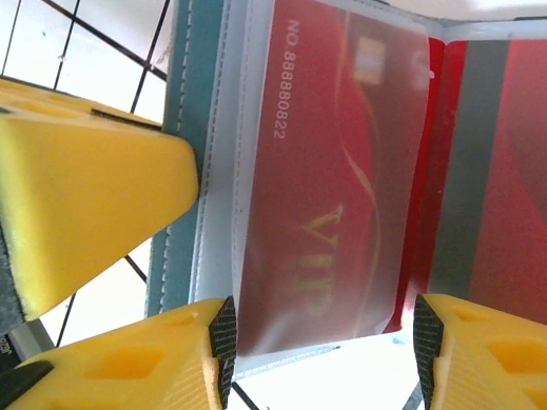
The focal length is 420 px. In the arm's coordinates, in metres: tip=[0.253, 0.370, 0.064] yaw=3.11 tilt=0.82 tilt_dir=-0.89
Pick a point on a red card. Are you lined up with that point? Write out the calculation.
Red card: at (327, 172)
Where the gripper would land if it went straight down: (383, 297)
Error right in the picture: about -0.003 m
Error up in the picture: about 0.033 m
Picture right, in the arm's axes = (cos(yaw), sin(yaw)) = (cos(3.11), sin(3.11)) = (-1.000, 0.032)
Picture up, in the arm's axes = (-sin(yaw), cos(yaw)) = (-0.032, -1.000)
Move = error right * picture right + error up * picture up = -0.003 * (-1.000, 0.032) + 0.033 * (-0.032, -1.000) = (0.002, -0.033) m
Goal = tip + move = (0.253, 0.370) + (0.002, -0.033) = (0.255, 0.337) m
Distance to move = sqrt(0.002^2 + (-0.033)^2) = 0.033 m
Lined up (within 0.02 m)? 0.033 >= 0.02, so no
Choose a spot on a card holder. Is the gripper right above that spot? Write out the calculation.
Card holder: at (184, 65)
Where the gripper would land if it went straight down: (383, 297)
Error right in the picture: about -0.018 m
Error up in the picture: about 0.054 m
Picture right, in the arm's axes = (cos(yaw), sin(yaw)) = (cos(3.11), sin(3.11)) = (-1.000, 0.032)
Picture up, in the arm's axes = (-sin(yaw), cos(yaw)) = (-0.032, -1.000)
Move = error right * picture right + error up * picture up = -0.018 * (-1.000, 0.032) + 0.054 * (-0.032, -1.000) = (0.016, -0.055) m
Goal = tip + move = (0.253, 0.370) + (0.016, -0.055) = (0.269, 0.315) m
Distance to move = sqrt(0.016^2 + (-0.055)^2) = 0.057 m
Lined up (within 0.02 m)? 0.057 >= 0.02, so no
